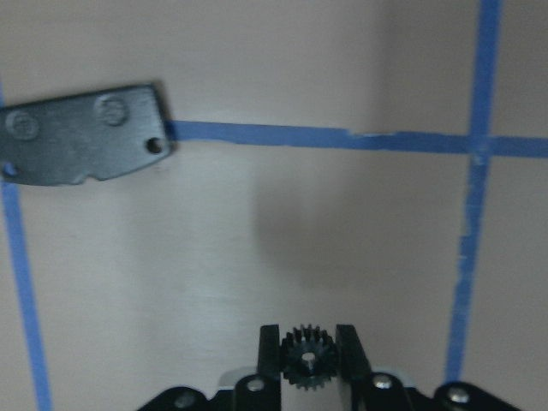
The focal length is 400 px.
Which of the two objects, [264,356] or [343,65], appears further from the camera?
[343,65]

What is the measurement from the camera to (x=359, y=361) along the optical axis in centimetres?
12.4

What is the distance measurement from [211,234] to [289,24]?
111 mm

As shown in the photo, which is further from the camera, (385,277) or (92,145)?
(385,277)

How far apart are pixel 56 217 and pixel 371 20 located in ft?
0.616

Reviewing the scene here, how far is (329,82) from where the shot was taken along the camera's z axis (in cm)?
19.0

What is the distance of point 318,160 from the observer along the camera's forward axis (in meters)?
0.200

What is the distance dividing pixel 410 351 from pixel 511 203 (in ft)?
0.319

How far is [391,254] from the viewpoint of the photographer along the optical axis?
21.1 cm

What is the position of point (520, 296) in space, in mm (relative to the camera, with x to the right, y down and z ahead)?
(132, 49, 214)

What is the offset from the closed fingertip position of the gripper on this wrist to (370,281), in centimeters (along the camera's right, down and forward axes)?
(3.8, -1.7, 5.5)

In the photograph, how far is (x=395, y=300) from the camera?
0.714 feet

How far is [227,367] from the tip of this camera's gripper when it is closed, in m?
0.091

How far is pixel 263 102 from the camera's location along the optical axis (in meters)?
0.193

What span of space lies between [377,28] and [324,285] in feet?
0.431

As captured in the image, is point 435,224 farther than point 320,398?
Yes

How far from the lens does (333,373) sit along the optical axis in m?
0.123

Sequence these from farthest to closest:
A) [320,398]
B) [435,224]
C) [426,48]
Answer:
[435,224] → [426,48] → [320,398]

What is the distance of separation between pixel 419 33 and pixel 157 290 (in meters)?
0.187

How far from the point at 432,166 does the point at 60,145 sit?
0.183 m

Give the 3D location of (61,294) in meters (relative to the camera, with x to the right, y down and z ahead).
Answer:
(-0.121, 0.050, 0.223)

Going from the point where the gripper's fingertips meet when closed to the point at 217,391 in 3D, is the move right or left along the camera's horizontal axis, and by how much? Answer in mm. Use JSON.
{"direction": "left", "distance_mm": 28}

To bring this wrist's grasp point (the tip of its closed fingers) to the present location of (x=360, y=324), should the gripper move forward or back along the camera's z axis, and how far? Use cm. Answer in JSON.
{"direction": "forward", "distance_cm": 6.2}

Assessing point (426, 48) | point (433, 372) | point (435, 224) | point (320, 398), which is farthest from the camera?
point (433, 372)

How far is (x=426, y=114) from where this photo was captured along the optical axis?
0.192 m

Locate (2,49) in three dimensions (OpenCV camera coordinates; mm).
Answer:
(-133, -77, 191)

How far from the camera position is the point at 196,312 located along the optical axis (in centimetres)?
22.4
